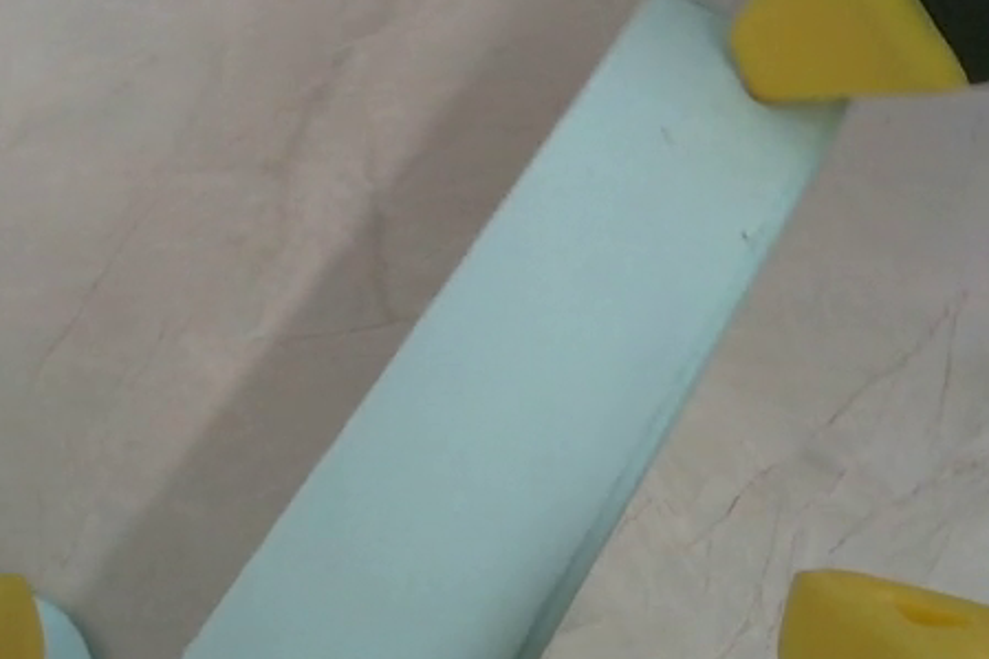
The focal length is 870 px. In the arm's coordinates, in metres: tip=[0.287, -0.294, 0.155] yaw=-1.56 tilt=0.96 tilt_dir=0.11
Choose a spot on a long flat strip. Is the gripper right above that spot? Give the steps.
Long flat strip: at (527, 424)
Where the gripper would land: (438, 652)
Gap right in the picture: about 0.014 m
Gap up in the picture: about 0.033 m
Picture right, in the arm's axes = (cos(yaw), sin(yaw)) = (cos(-1.56), sin(-1.56)) = (0.011, -1.000)
Picture up, in the arm's axes = (-sin(yaw), cos(yaw)) = (1.000, 0.011)
Move = gap right * picture right + gap up * picture up = 0.014 * (0.011, -1.000) + 0.033 * (1.000, 0.011) = (0.033, -0.014) m
Goal = tip + move = (0.287, -0.294) + (0.033, -0.014) = (0.320, -0.308) m
Length of the move = sqrt(0.033^2 + (-0.014)^2) = 0.036 m
Lined up (within 0.02 m)? 0.036 >= 0.02, so no
